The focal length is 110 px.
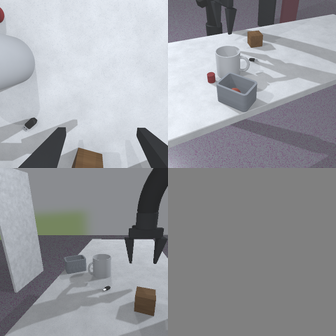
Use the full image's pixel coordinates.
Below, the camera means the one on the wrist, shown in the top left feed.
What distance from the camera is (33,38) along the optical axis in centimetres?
19.8

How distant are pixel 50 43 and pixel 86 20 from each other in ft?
0.245

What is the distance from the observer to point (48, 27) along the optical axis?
0.192 metres

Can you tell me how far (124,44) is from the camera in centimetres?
18.6

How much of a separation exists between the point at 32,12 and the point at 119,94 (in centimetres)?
21.0

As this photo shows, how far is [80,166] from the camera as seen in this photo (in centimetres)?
20.5

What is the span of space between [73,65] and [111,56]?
71 mm

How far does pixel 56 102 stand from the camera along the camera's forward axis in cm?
22.4

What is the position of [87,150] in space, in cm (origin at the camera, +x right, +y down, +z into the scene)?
(0.7, 14.8, 24.4)

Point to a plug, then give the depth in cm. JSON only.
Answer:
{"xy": [29, 124], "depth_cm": 22.9}

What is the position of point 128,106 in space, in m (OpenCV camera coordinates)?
(0.090, 0.046, 0.212)

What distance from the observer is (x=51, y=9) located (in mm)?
185

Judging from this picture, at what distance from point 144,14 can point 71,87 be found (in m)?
0.178

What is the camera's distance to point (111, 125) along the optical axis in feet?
0.738

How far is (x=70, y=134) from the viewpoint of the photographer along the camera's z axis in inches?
9.39
